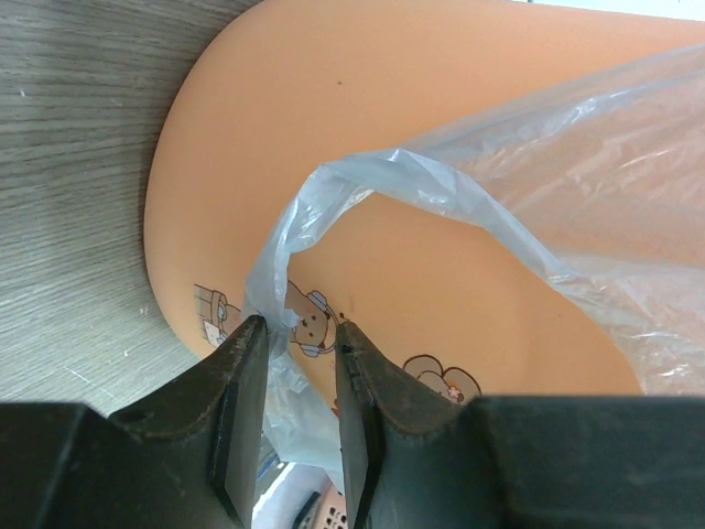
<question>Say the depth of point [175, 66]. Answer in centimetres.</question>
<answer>The camera is 18.3 cm from point [175, 66].</answer>
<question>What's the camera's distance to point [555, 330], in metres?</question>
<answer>It's 0.132 m away.</answer>
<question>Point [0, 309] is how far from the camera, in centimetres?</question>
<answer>Roughly 14.8 cm from the viewpoint.</answer>
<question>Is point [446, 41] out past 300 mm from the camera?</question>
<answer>No.</answer>
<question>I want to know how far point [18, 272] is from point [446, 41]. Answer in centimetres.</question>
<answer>Estimated: 15.7 cm.</answer>
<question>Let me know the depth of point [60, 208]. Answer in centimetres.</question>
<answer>15.6 cm.</answer>
